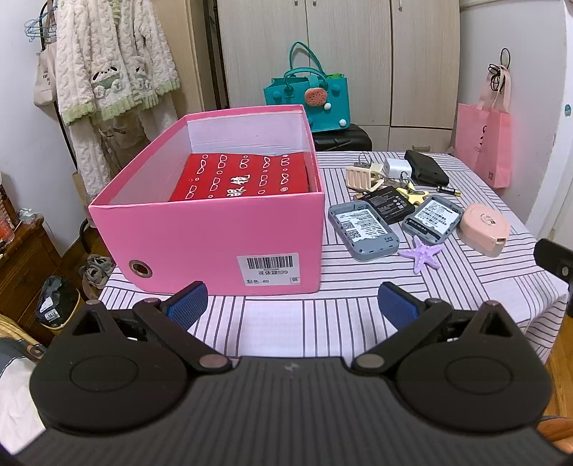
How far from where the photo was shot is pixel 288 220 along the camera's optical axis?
0.624 ft

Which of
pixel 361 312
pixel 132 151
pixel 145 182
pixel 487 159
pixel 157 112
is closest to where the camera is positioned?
pixel 361 312

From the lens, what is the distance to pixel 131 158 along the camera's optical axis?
1340mm

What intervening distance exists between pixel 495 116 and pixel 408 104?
463 mm

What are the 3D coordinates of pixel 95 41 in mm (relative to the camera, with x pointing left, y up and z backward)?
(697, 646, -588)

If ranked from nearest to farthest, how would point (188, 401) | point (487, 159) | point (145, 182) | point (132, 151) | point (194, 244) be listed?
1. point (188, 401)
2. point (194, 244)
3. point (145, 182)
4. point (487, 159)
5. point (132, 151)

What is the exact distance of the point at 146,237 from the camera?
0.198 m

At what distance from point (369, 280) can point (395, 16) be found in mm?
1126

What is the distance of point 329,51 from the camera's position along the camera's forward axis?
92.4cm

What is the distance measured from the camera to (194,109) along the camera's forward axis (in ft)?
3.898

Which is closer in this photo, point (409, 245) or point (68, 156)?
point (409, 245)

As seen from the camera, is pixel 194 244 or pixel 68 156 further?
pixel 68 156

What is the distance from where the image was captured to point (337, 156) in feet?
1.640

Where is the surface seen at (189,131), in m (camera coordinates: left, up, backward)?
(0.174, 0.157, -0.421)

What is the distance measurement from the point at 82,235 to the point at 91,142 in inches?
31.75

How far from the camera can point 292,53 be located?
0.928 metres

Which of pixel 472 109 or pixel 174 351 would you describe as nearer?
pixel 174 351

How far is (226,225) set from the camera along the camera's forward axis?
19.0 centimetres

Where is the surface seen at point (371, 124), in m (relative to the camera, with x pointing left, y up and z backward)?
(-0.367, 0.441, -1.115)

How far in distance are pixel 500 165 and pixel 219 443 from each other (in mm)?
986

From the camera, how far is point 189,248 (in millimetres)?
206

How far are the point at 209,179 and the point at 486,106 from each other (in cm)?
99.5

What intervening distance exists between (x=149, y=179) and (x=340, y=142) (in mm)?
784
